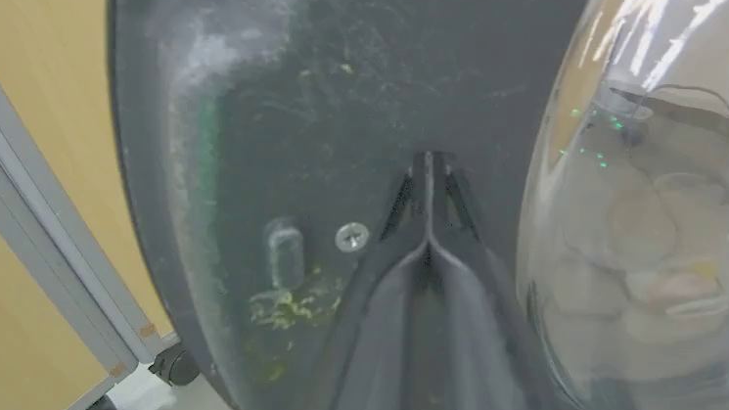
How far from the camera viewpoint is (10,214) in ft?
1.619

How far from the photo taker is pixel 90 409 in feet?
2.257

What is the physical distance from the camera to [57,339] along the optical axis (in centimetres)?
58.9

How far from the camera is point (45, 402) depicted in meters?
0.625

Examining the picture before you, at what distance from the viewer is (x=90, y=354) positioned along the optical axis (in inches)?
24.60

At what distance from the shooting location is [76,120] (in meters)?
0.472
